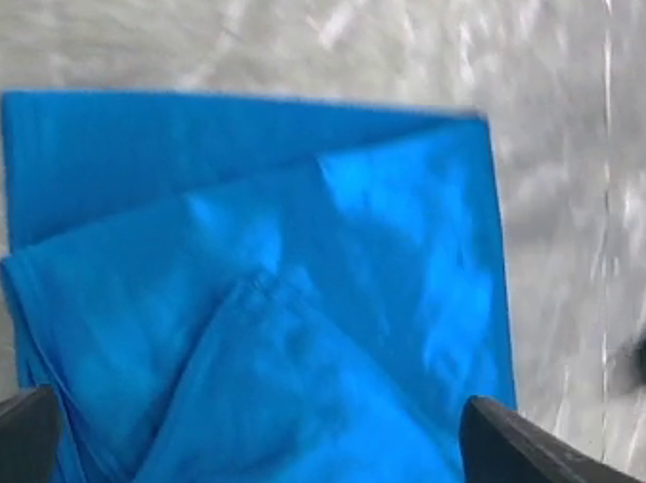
(1) Give the along-axis distance from the fingertip plane to the cloth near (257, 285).
[A] 0.143 meters
[B] 0.304 meters
Solution: A
